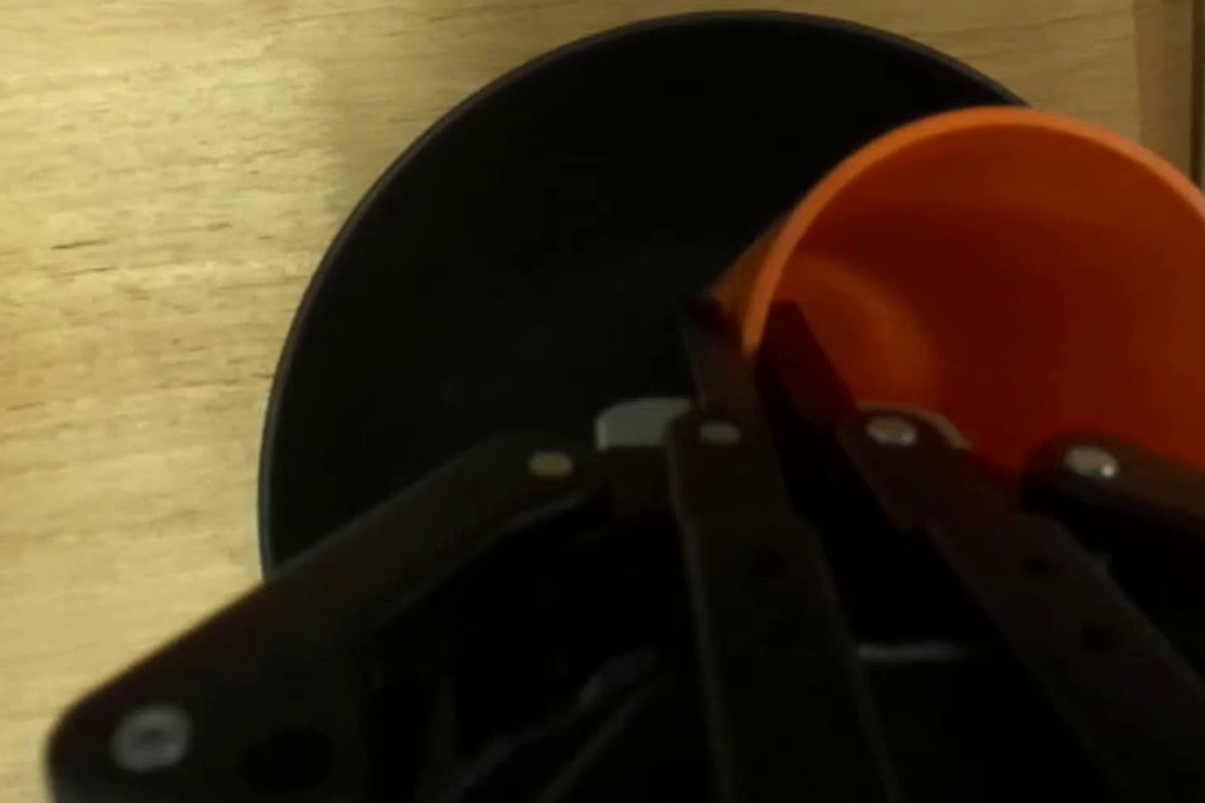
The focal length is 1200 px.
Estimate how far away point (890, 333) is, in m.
0.232
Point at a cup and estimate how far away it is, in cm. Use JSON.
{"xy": [1050, 271], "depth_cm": 19.5}
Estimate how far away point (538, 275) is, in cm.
25.3
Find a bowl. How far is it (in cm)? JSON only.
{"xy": [521, 239], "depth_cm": 24.7}
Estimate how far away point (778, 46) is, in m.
0.220
